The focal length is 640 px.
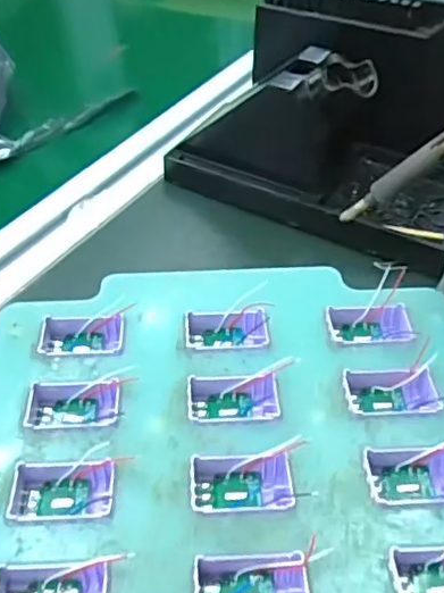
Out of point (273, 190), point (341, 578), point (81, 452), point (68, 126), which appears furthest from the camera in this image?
point (68, 126)

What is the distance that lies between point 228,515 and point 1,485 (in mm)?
71

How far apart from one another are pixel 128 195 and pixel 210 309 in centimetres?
13.5

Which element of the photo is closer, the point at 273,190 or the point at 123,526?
the point at 123,526

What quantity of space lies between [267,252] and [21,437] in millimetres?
172

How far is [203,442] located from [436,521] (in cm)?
7.4

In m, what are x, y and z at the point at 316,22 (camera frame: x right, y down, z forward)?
(0.052, -0.153, 0.354)

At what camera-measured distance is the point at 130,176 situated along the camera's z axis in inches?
14.50

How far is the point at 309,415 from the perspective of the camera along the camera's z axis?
0.718ft

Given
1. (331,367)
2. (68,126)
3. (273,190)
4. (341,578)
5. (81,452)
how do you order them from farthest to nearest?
(68,126) → (273,190) → (331,367) → (81,452) → (341,578)

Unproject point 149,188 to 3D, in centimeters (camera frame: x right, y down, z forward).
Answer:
(-4.1, -6.2, 36.0)

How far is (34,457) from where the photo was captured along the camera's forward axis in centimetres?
20.5

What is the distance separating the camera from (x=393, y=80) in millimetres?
343

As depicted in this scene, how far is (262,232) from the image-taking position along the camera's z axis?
1.119ft

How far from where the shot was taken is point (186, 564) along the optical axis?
0.594 ft

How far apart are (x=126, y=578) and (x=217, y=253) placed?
19.8 cm

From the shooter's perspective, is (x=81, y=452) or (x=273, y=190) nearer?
(x=81, y=452)

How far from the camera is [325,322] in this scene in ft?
0.825

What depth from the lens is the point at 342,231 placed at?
0.321 meters

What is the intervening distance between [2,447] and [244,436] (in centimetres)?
7.9

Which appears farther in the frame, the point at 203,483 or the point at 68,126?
the point at 68,126

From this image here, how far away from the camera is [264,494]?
0.207m

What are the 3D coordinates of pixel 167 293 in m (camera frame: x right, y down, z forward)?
(-0.022, -0.001, 0.260)
